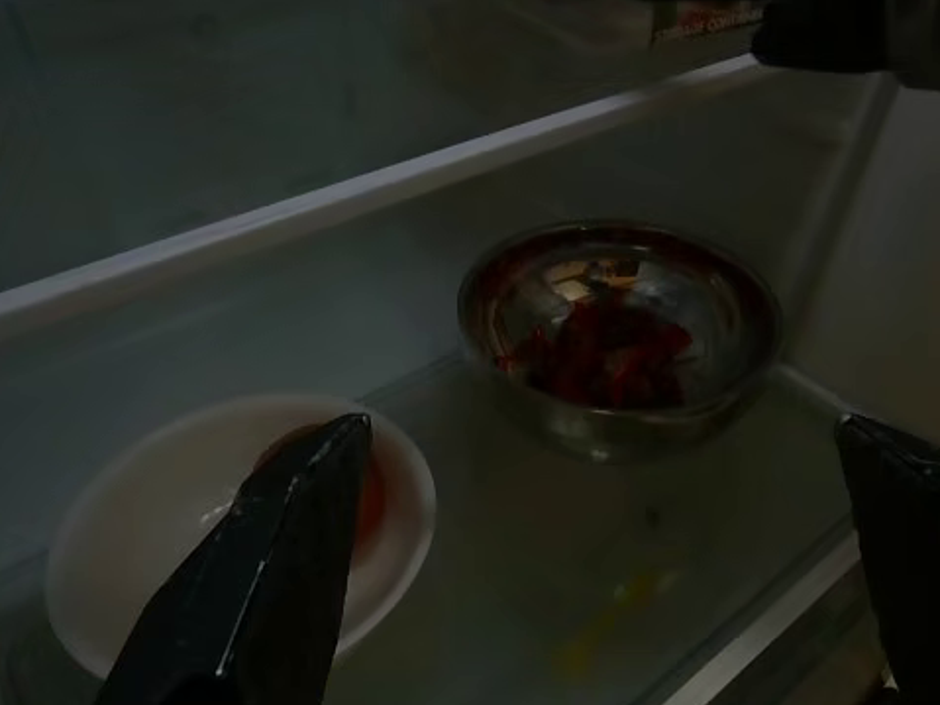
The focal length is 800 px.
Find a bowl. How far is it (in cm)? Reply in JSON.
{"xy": [526, 285], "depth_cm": 48.8}
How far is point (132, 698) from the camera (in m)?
0.062
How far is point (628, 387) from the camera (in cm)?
47.1
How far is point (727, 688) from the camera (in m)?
0.384
